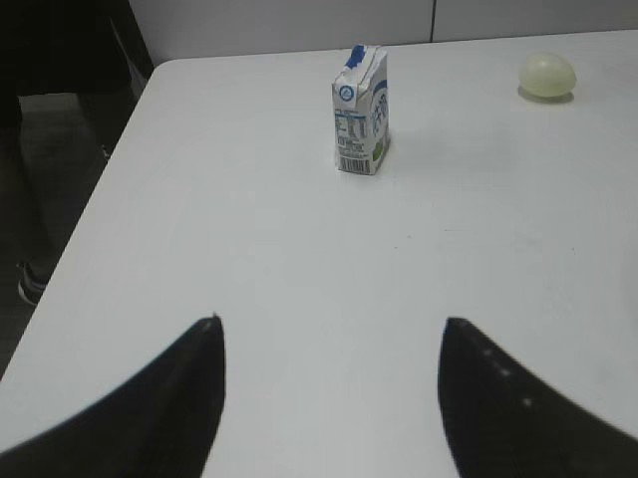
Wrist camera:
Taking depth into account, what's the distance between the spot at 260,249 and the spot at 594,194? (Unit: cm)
32.3 cm

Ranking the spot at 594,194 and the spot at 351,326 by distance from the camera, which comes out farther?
The spot at 594,194, I'd say.

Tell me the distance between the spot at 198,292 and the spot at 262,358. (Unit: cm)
Around 9.0 cm, point to point.

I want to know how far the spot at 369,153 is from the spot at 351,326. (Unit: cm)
Just about 18.0 cm.

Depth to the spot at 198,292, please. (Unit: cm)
43.1 cm or so.

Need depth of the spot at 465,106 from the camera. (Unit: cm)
Its depth is about 58.5 cm.

